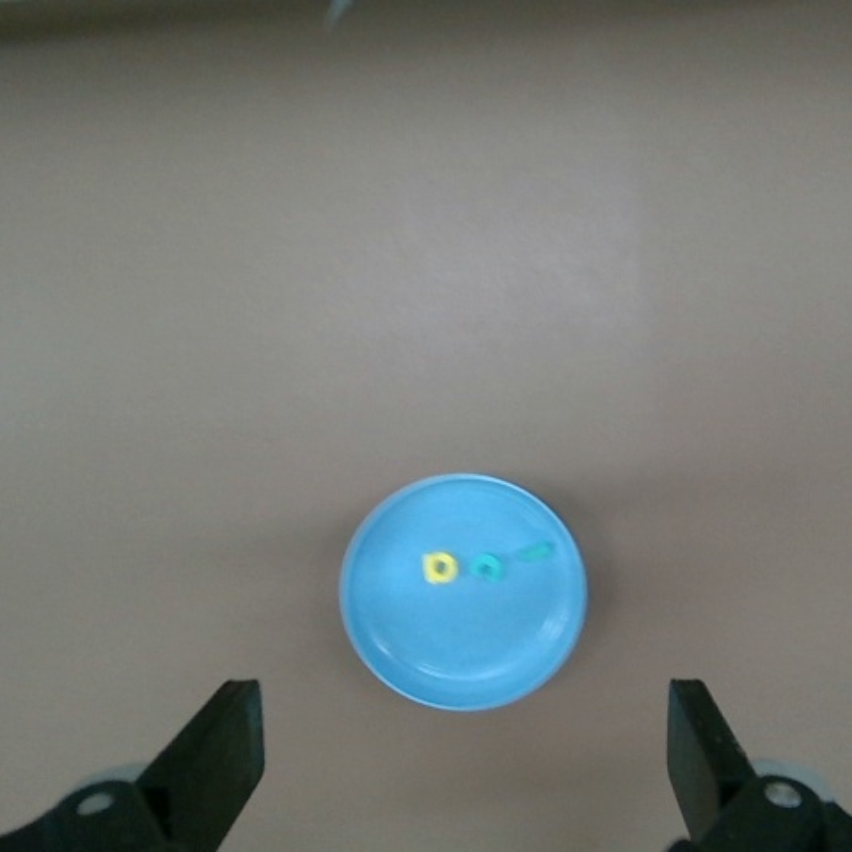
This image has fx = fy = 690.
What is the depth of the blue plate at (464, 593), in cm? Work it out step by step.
Real size ~ 20.1 cm
Opposite edges: (341, 591), (586, 591)
Size in the image = 586 - 341 = 245 px
Depth = focal length * real size / size in the image = 690 * 20.1 / 245 = 56.6 cm
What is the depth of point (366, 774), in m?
0.596
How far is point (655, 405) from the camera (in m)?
0.575
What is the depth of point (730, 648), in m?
0.597
